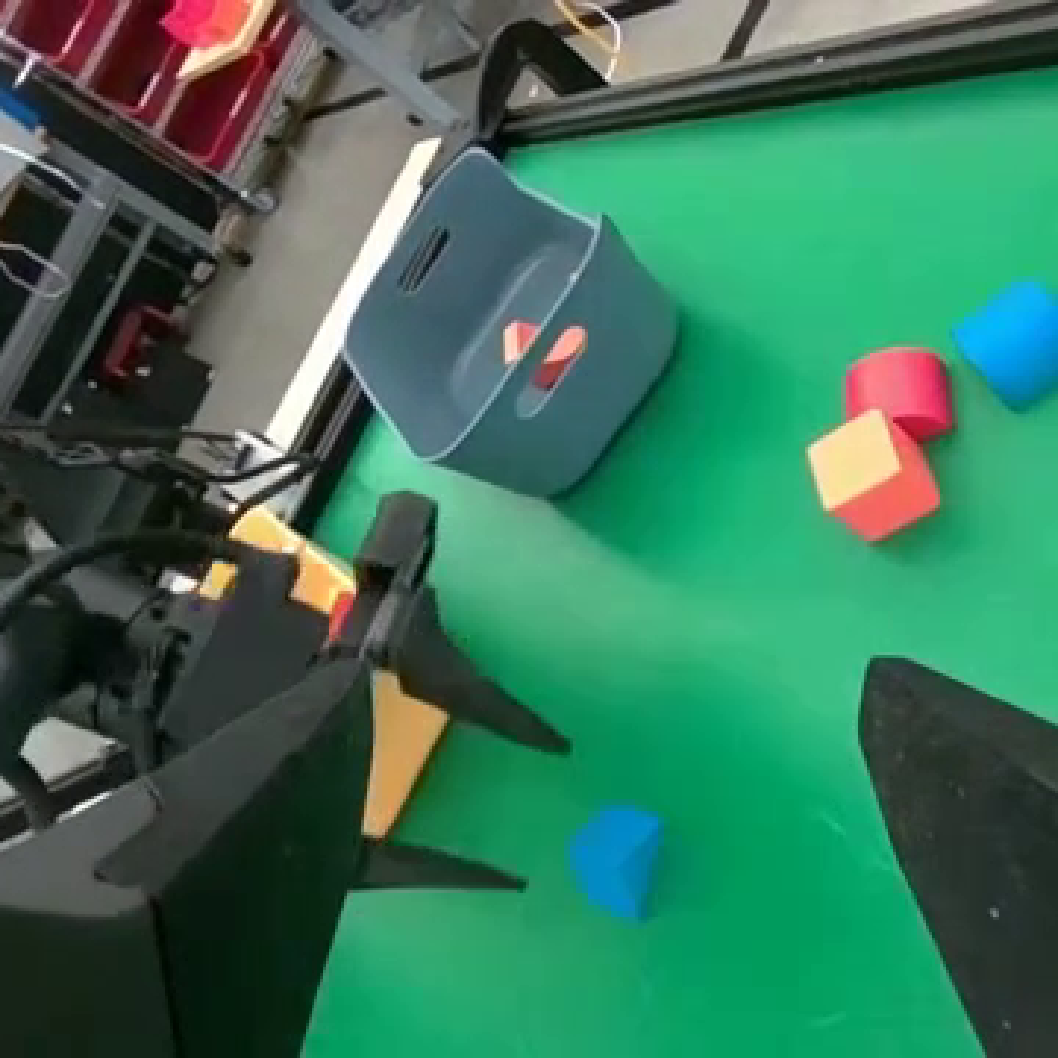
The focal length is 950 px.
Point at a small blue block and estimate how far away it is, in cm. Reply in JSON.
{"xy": [1024, 342], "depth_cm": 30.9}
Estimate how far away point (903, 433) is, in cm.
32.7
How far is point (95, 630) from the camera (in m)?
0.296
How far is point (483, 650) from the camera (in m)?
0.489
